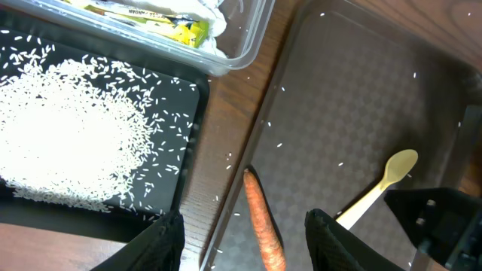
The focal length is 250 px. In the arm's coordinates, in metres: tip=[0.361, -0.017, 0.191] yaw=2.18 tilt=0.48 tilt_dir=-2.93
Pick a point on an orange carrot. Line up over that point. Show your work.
Orange carrot: at (269, 245)
Going straight down, the gripper lands at: (209, 161)
Gap right in the picture ≈ 0.068 m
Gap up in the picture ≈ -0.094 m
Picture right, in the arm's axes = (cos(yaw), sin(yaw)) = (cos(2.18), sin(2.18)) = (-0.572, 0.820)
Picture up, in the arm's axes = (-sin(yaw), cos(yaw)) = (-0.820, -0.572)
Move = gap right × picture right + gap up × picture up = 0.068 × (-0.572, 0.820) + (-0.094) × (-0.820, -0.572) = (0.038, 0.110) m
Goal = tip + move = (0.361, -0.017) + (0.038, 0.110) = (0.399, 0.093) m
Distance to move = √(0.038² + 0.110²) = 0.116 m
Already lined up (within 0.02 m)? 0.116 ≥ 0.02, so no
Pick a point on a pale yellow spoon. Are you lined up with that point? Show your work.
Pale yellow spoon: at (401, 162)
Going straight down, the gripper lands at: (209, 161)
Gap right in the picture ≈ 0.259 m
Gap up in the picture ≈ -0.005 m
Picture right, in the arm's axes = (cos(yaw), sin(yaw)) = (cos(2.18), sin(2.18)) = (-0.572, 0.820)
Picture up, in the arm's axes = (-sin(yaw), cos(yaw)) = (-0.820, -0.572)
Move = gap right × picture right + gap up × picture up = 0.259 × (-0.572, 0.820) + (-0.005) × (-0.820, -0.572) = (-0.144, 0.215) m
Goal = tip + move = (0.361, -0.017) + (-0.144, 0.215) = (0.217, 0.198) m
Distance to move = √((-0.144)² + 0.215²) = 0.259 m
Lined up (within 0.02 m)? 0.259 ≥ 0.02, so no
